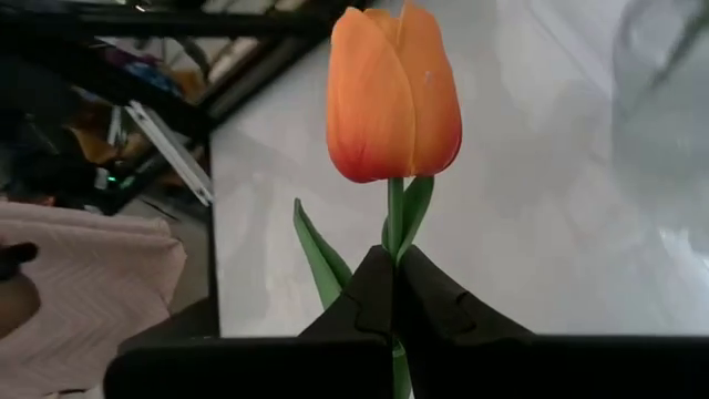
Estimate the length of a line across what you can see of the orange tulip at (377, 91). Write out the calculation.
True size ≈ 3.4 cm
Endpoints: (327, 97), (455, 84)
Apparent size = √((455 - 327)² + (97 - 84)²) = 129 px
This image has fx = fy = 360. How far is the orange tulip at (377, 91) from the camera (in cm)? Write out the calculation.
Distance from the camera = focal length × true size / apparent size = 360 × 3.4 / 129 = 9.5 cm
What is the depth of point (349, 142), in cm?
9.1
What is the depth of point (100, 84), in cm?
40.5
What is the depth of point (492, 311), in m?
0.066
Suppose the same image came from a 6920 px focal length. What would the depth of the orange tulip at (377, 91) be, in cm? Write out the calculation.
Distance from the camera = focal length × true size / apparent size = 6920 × 3.4 / 129 = 182.4 cm
